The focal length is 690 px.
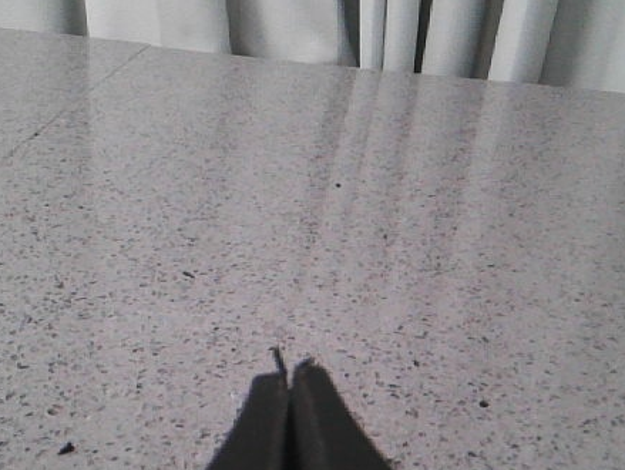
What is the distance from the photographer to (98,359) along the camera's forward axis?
9.27 inches

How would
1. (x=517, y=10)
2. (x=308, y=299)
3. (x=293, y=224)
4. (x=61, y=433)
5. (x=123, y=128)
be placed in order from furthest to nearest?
(x=517, y=10) → (x=123, y=128) → (x=293, y=224) → (x=308, y=299) → (x=61, y=433)

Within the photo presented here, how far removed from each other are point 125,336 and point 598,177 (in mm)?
298

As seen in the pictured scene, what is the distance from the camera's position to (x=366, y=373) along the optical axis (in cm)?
24.1

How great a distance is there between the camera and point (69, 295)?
0.266 meters

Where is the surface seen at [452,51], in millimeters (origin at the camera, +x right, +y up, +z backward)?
(121, 158, -609)

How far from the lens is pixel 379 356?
0.250 m

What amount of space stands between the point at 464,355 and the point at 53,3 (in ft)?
1.713

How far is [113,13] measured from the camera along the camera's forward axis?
0.607 metres

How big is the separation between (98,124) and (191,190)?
0.359ft

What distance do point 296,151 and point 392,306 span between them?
16.6cm

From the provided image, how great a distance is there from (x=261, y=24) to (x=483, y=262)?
1.272 feet

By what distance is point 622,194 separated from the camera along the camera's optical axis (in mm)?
398

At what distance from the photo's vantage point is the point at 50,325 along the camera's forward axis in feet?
0.818

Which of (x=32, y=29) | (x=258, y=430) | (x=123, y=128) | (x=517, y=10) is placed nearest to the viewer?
(x=258, y=430)

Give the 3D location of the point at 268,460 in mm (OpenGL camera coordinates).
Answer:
(-5, -27, -84)

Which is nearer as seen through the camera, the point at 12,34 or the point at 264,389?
the point at 264,389

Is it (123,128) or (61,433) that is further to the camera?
(123,128)

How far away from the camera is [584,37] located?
2.014 feet

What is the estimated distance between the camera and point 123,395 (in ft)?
0.726

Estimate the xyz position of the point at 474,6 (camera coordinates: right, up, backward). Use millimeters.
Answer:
(136, 192, -592)

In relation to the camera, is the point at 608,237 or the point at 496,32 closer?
the point at 608,237

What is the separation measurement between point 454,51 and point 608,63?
5.19 inches
